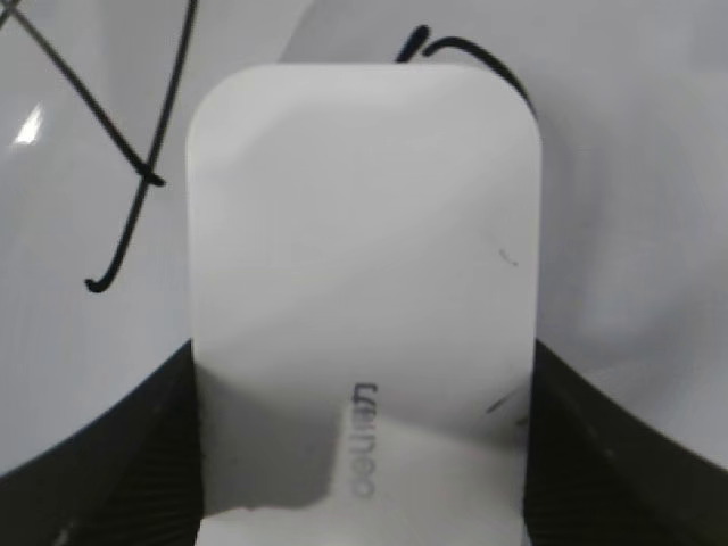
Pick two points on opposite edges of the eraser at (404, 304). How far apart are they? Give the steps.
True size ≈ 6.0 cm
Endpoints: (191, 304), (536, 304)
Size in the image = 536 - 191 = 345 px
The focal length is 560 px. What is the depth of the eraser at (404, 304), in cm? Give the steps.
Distance from the camera = focal length × true size / size in the image = 560 × 6.0 / 345 = 9.7 cm
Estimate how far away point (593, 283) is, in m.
0.13
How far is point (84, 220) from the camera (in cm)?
14.4
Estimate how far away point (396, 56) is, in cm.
12.8
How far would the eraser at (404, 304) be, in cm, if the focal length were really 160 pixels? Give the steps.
Distance from the camera = focal length × true size / size in the image = 160 × 6.0 / 345 = 2.8 cm
